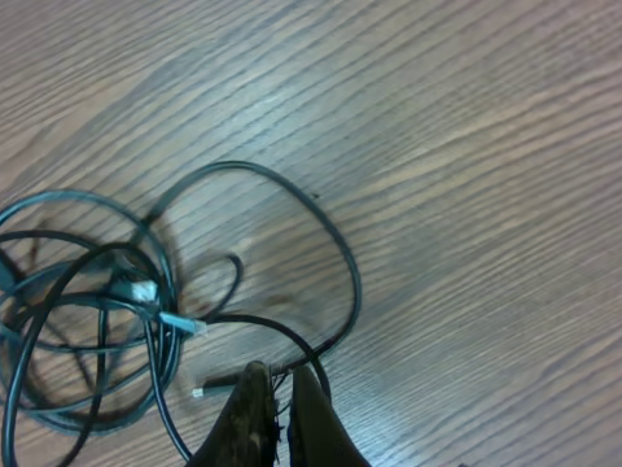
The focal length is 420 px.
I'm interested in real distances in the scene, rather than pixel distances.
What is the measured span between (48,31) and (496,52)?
278 mm

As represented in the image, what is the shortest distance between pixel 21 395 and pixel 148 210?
0.148 m

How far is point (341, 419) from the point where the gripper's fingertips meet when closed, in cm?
20.8

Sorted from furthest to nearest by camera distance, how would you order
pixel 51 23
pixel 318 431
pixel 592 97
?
pixel 592 97 > pixel 51 23 > pixel 318 431

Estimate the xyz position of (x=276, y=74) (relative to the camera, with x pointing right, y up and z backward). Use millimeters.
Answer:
(-22, 98, -259)

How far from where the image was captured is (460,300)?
27.9 centimetres

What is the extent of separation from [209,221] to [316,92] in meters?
0.105

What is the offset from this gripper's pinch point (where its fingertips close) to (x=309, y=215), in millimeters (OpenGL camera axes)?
(4, 45, -173)

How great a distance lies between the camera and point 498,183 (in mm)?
274

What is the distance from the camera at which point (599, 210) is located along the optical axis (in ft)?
0.919

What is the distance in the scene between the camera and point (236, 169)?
0.262 meters

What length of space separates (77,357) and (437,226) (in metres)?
0.248

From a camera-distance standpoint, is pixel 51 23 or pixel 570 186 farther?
pixel 570 186

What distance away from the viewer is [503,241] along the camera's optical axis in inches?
10.93

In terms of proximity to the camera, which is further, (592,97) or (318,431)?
(592,97)

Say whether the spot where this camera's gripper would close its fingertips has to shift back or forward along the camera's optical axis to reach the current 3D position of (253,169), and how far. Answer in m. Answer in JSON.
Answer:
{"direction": "forward", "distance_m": 0.167}

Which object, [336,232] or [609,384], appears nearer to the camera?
[336,232]

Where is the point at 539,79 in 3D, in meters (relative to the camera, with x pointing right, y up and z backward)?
(0.144, 0.097, -0.270)

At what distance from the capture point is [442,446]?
0.287 m

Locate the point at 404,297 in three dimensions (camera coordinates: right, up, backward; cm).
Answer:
(6.0, -4.2, -27.6)

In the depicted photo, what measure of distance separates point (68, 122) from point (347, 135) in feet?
0.574

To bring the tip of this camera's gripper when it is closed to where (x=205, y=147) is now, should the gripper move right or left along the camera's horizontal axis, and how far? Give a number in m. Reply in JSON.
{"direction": "left", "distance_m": 0.061}

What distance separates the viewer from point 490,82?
0.880 feet

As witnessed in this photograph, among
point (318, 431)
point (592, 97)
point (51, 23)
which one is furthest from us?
point (592, 97)

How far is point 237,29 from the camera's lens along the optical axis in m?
0.255

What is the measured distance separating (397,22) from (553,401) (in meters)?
0.268

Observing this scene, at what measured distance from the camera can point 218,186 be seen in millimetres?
262
